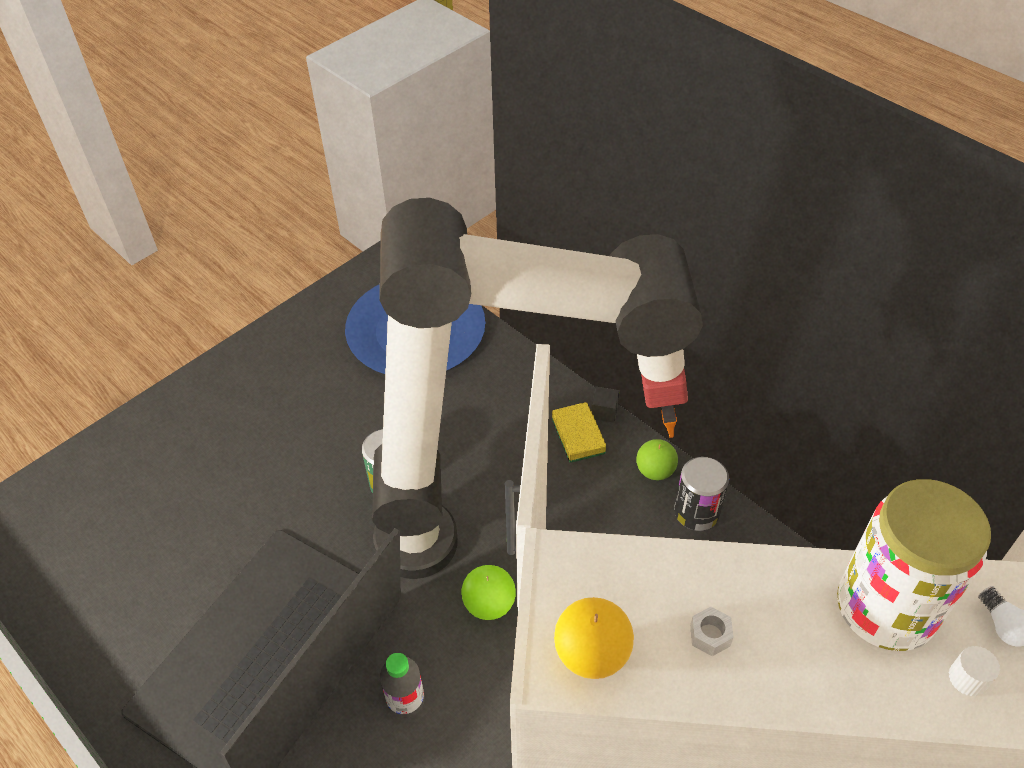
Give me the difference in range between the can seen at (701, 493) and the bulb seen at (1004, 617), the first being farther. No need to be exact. The can seen at (701, 493) is 0.7 m farther back.
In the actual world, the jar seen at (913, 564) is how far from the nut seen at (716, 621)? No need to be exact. ~0.2 m
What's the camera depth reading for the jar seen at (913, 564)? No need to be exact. 0.7 m.
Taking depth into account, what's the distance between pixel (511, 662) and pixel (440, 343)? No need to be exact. Looks like 0.5 m.
